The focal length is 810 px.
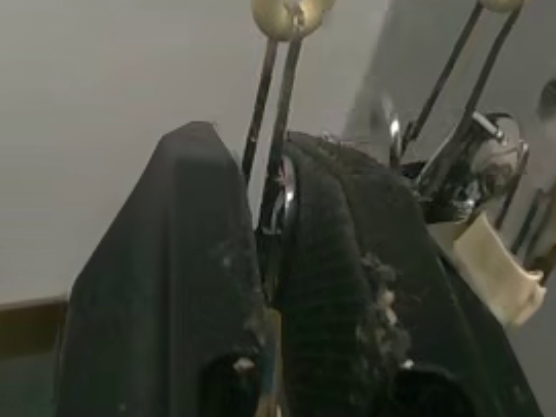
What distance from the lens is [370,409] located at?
6.7cm

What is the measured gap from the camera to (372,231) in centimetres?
7.7

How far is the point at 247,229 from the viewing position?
0.077 m

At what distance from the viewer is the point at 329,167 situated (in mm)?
87

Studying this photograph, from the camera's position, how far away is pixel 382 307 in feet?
0.229

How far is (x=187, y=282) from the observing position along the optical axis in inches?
2.73
